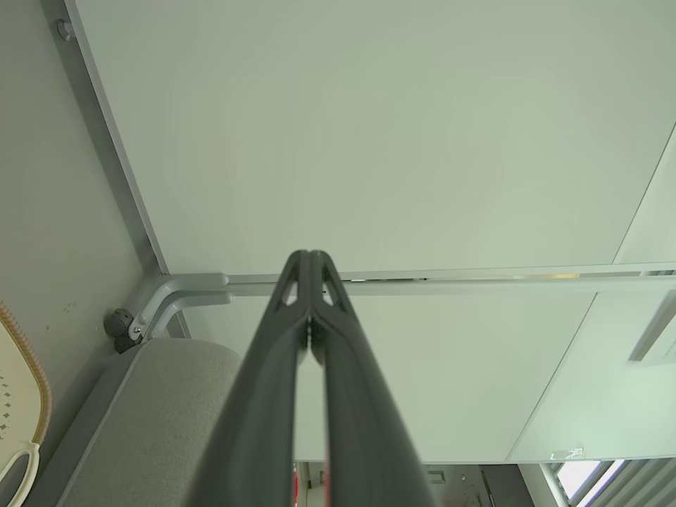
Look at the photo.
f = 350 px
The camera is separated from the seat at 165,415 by 56.8 centimetres.
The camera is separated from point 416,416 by 128.9 centimetres.
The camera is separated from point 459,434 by 137.3 centimetres.
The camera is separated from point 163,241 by 82.6 centimetres.
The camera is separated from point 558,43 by 60.5 centimetres.
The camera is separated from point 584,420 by 133.2 centimetres.
